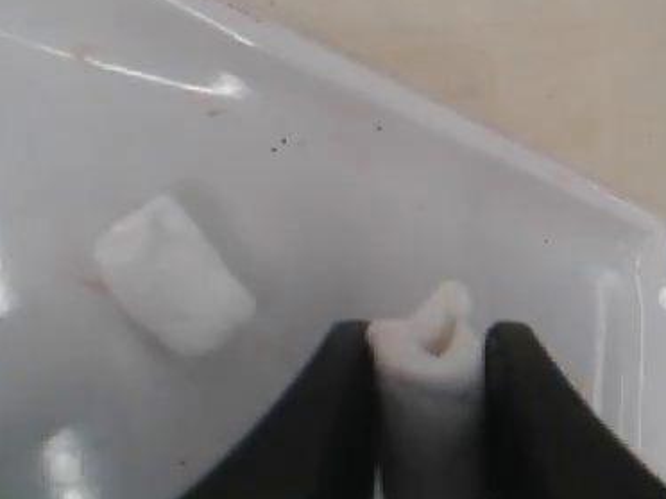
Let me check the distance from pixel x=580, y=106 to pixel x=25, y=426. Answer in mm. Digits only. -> 190
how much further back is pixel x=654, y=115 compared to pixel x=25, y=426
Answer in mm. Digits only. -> 151
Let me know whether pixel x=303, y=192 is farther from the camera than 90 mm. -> Yep.
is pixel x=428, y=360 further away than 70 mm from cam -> Yep.
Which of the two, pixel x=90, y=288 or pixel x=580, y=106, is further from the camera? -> pixel x=580, y=106
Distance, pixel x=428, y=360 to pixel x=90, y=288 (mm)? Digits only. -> 77
